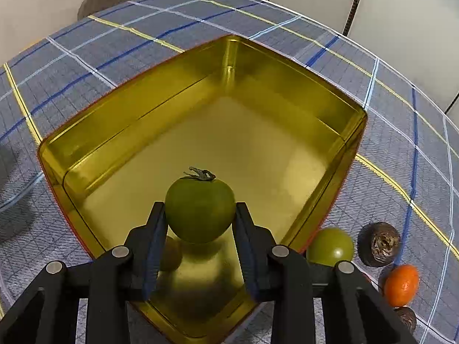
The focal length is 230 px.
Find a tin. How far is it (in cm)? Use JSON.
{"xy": [329, 129], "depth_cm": 20.9}
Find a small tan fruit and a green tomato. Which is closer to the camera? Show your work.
Small tan fruit: pixel (172, 256), depth ~ 14.0 cm
Green tomato: pixel (200, 210), depth ~ 10.0 cm
Depths: 10.0 < 14.0
Answer: green tomato
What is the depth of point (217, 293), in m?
0.131
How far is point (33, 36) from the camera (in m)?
1.066
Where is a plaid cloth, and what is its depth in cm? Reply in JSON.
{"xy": [127, 48], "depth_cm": 30.5}
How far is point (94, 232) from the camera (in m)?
0.153
